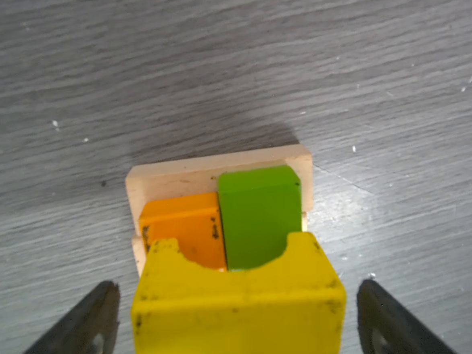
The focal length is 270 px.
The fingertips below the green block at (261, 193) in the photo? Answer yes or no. Yes.
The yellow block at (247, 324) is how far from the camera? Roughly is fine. Around 3 inches.
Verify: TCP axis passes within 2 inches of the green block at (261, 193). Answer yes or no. Yes.
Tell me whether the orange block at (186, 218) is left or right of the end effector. Left.
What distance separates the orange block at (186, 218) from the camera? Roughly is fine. Around 4 inches.
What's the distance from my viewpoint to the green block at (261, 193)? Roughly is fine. Around 4 inches.
